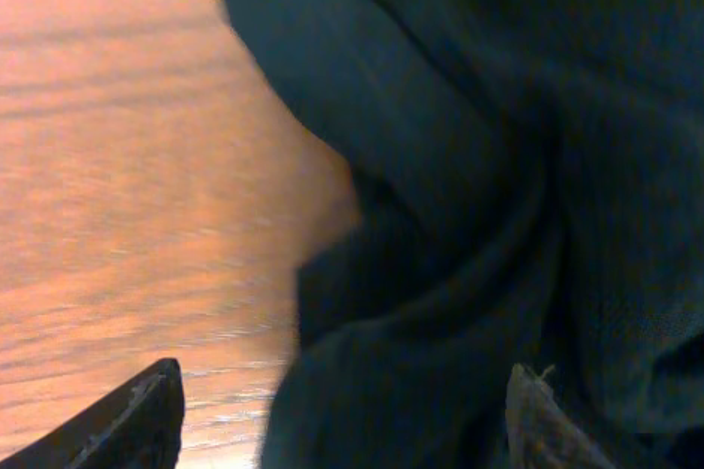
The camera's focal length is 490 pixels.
Q1. How much further along its pointing direction must the tool tip go to reach the level of the black garment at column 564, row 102?
A1. 7.7 centimeters

Q2. For alignment with the black garment, what lateral step should the arm take?
A2. right: 6.6 centimeters

Q3. Where is the black garment vertically relative to where my hand is pointing, in the wrist camera image?
A3. up: 4.3 centimeters

